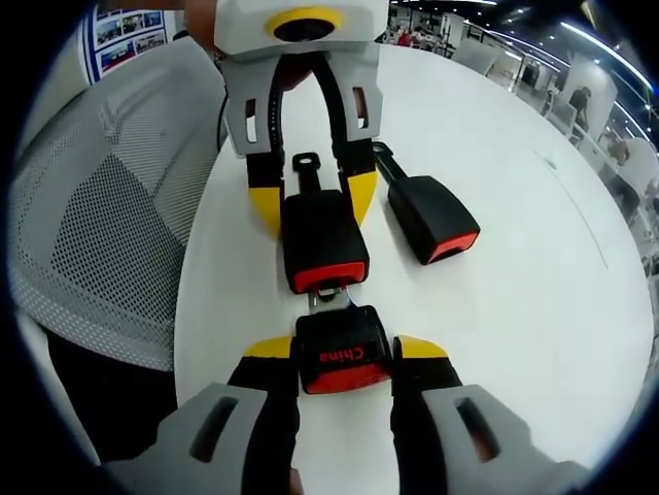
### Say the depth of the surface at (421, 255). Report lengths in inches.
5.9

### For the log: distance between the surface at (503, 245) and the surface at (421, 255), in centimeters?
10.8

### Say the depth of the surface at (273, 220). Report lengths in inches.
5.9

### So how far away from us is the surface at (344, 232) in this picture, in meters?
0.138

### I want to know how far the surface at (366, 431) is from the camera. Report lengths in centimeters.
9.6

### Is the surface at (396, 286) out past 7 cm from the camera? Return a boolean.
True

